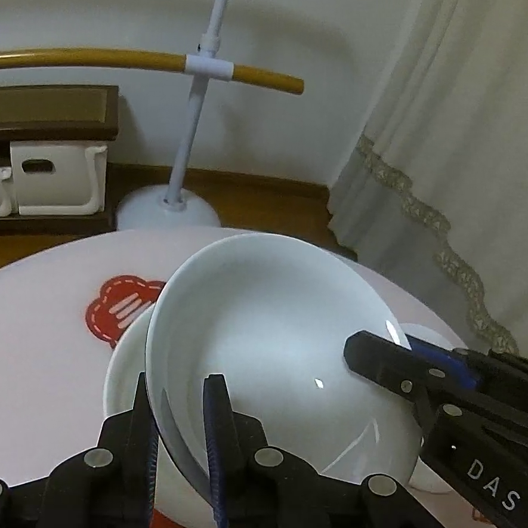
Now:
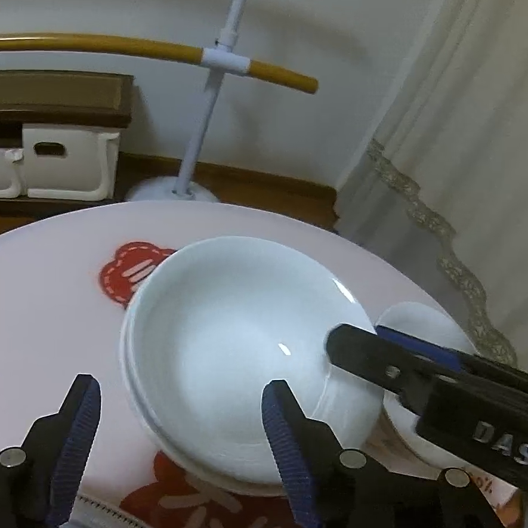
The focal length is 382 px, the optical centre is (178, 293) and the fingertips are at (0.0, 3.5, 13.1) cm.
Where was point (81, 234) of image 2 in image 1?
[67, 272]
